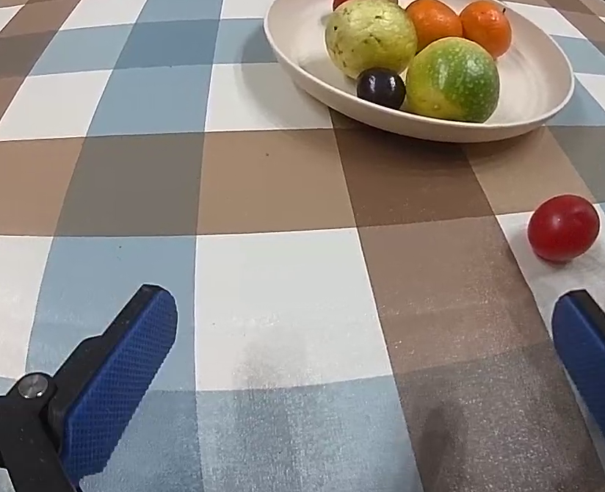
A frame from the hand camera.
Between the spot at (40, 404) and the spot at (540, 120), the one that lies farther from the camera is the spot at (540, 120).
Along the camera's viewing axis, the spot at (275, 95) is 24.0 centimeters out.
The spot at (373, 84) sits 20.7 centimeters from the camera.
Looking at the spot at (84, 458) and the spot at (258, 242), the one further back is the spot at (258, 242).
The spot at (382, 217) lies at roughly 19.2 centimeters from the camera.
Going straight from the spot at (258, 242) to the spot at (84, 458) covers 12.0 centimeters.
